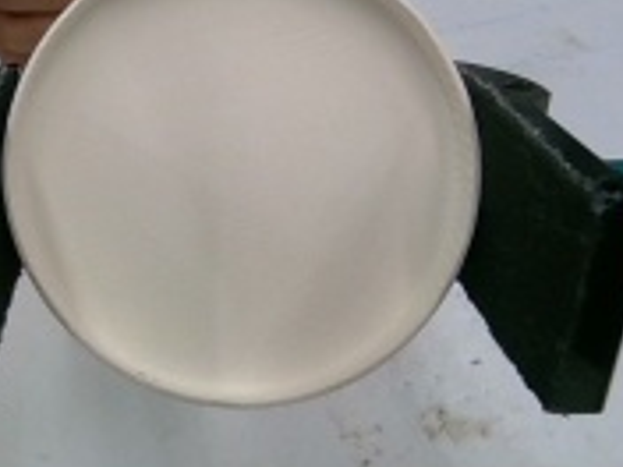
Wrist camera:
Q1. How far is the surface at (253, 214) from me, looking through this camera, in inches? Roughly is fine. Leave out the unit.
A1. 4

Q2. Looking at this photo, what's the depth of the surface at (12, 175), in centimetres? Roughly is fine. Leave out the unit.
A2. 9

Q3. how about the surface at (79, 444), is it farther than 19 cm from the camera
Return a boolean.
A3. True

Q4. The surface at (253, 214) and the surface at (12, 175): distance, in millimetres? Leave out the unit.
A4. 29

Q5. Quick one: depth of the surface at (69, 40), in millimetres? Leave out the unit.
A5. 87

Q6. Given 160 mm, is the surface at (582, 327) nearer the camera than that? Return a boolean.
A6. True

